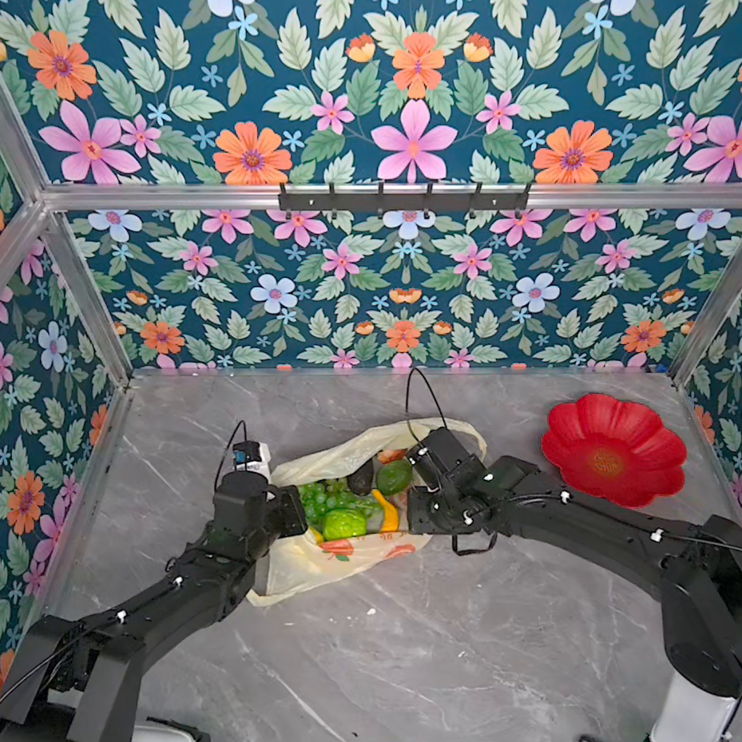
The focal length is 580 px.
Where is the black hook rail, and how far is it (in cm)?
(381, 201), 94.4 cm
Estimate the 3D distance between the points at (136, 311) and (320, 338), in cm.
36.3
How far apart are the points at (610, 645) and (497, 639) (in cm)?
16.9
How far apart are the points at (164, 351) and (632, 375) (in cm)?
99.4
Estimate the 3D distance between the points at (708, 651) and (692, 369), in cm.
90.2
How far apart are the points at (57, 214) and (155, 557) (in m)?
0.591
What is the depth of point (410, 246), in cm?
104.8
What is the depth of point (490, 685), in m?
0.842
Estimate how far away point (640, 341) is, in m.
1.214
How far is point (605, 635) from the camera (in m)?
0.889
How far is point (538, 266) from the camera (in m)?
1.081
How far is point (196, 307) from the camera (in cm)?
114.1
